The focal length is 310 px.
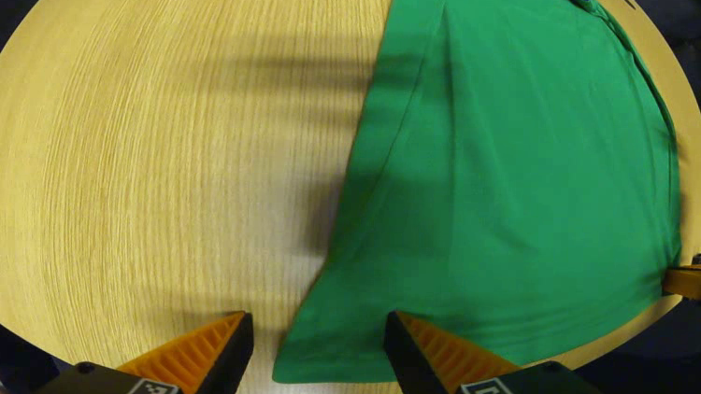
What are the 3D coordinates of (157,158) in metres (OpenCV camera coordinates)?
(-0.106, -0.025, 0.139)

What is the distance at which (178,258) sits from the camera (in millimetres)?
137

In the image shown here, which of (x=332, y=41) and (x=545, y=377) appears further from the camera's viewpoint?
(x=332, y=41)

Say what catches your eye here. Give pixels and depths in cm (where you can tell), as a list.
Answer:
- green shirt (517,158)
- round wooden table (152,139): 13.9 cm

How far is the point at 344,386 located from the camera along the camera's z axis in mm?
142

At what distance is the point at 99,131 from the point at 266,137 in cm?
11.6

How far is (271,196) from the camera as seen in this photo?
0.476 ft

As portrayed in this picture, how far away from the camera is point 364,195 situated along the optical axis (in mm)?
151

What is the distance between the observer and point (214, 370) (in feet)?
0.278

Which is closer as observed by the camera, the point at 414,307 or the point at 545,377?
the point at 545,377

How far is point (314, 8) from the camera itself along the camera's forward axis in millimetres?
156

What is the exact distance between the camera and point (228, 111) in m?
0.145

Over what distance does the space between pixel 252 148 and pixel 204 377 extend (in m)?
0.122

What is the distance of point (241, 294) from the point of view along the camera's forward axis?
0.140 m

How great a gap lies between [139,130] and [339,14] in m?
0.147

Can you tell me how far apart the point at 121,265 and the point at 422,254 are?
172mm

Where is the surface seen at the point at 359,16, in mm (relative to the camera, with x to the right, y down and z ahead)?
(8, -131, 159)
